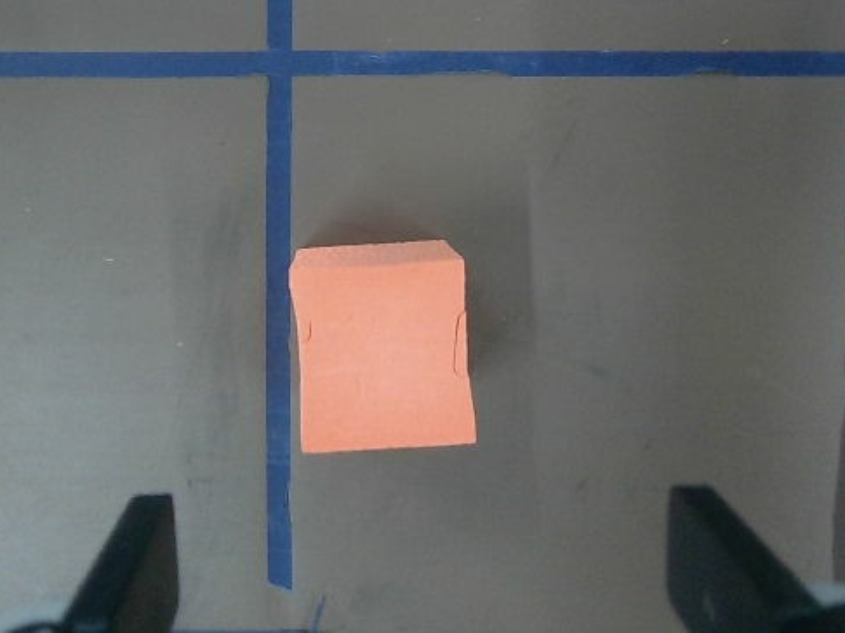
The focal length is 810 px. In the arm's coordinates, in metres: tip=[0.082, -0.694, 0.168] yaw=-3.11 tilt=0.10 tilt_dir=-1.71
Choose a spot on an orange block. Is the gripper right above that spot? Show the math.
Orange block: pixel (378, 306)
Where the gripper would land: (390, 390)
Error right in the picture: about -0.003 m
Error up in the picture: about 0.028 m
Picture right, in the arm's axes = (cos(yaw), sin(yaw)) = (cos(-3.11), sin(-3.11)) = (-1.000, -0.032)
Picture up, in the arm's axes = (-sin(yaw), cos(yaw)) = (0.032, -1.000)
Move = error right * picture right + error up * picture up = -0.003 * (-1.000, -0.032) + 0.028 * (0.032, -1.000) = (0.004, -0.028) m
Goal = tip + move = (0.082, -0.694) + (0.004, -0.028) = (0.086, -0.722) m
Length of the move = sqrt(0.004^2 + (-0.028)^2) = 0.028 m
Lined up (within 0.02 m)? 0.028 >= 0.02, so no
